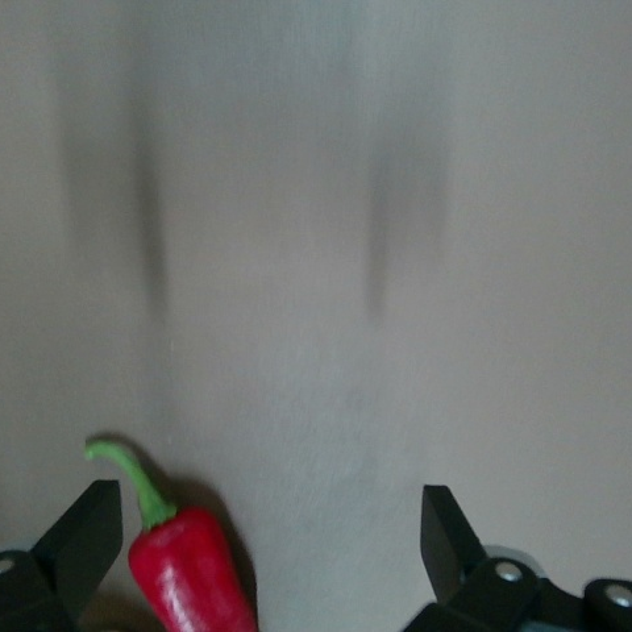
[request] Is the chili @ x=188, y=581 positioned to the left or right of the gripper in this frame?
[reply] left
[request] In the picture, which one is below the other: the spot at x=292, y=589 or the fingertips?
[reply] the spot at x=292, y=589
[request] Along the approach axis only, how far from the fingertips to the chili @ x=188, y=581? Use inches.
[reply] 2.3
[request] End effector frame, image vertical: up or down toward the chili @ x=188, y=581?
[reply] down
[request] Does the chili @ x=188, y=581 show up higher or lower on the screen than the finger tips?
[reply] lower
